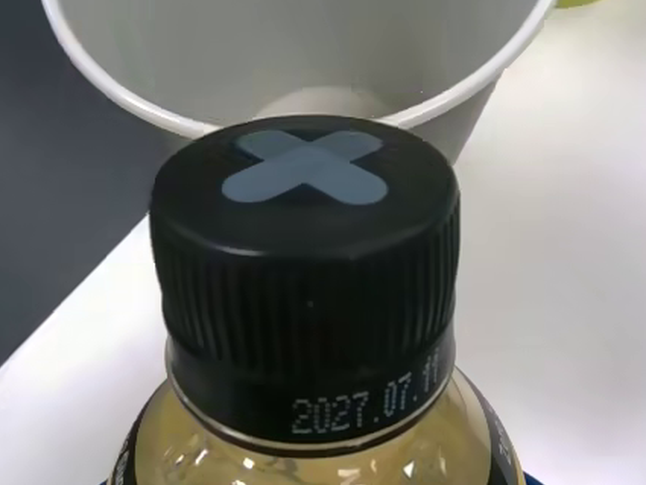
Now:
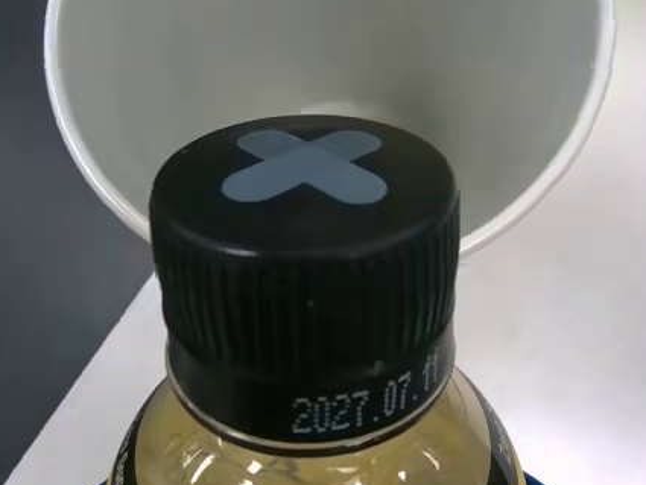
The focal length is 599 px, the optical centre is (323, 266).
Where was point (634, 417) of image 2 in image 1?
[603, 417]
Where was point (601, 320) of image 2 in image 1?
[576, 316]
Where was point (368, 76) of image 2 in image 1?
[366, 62]
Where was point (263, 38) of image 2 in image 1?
[265, 3]
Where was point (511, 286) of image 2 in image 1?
[488, 275]
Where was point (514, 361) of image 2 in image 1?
[484, 348]
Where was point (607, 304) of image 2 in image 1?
[583, 302]
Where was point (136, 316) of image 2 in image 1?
[112, 266]
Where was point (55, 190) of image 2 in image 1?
[56, 146]
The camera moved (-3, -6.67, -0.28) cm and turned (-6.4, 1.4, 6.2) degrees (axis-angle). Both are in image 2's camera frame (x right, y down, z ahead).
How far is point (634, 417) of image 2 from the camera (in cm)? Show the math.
Match in image 1: (603, 417)
Lens distortion: small
Corrected for the turn = (603, 417) rotated by (6.4, -1.4, -6.2) degrees = (591, 317)
Shift in y = 317 − 417 = -100 px
Pixels from centre = 317 − 266 = 51 px
Depth = (focal length × move down − pixels from centre × move ahead) ÷ shift = (599 × (-6.67) − 51 × (-0.28)) ÷ (-100) = (-3995.33 − (-14.28)) ÷ (-100) = -3981.05 ÷ (-100) = 39.8 cm
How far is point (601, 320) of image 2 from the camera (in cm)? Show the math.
Match in image 1: (576, 316)
Lens distortion: small
Corrected for the turn = (576, 316) rotated by (6.4, -1.4, -6.2) degrees = (559, 222)
Shift in y = 222 − 320 = -98 px
Pixels from centre = 222 − 266 = -44 px
Depth = (focal length × move down − pixels from centre × move ahead) ÷ shift = (599 × (-6.67) − (-44) × (-0.28)) ÷ (-98) = (-3995.33 − 12.32) ÷ (-98) = -4007.65 ÷ (-98) = 40.9 cm
